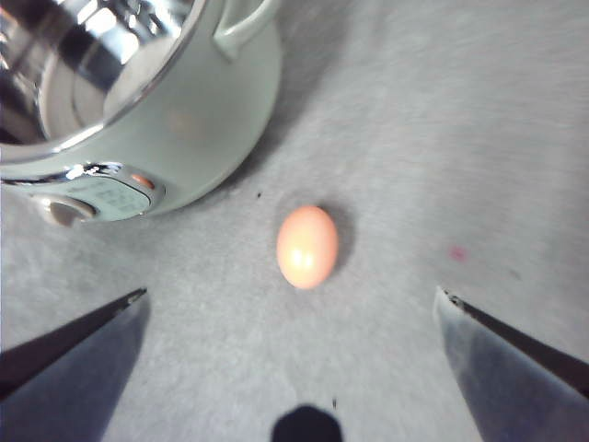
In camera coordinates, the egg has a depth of 28 cm.
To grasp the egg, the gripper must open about 4 cm.
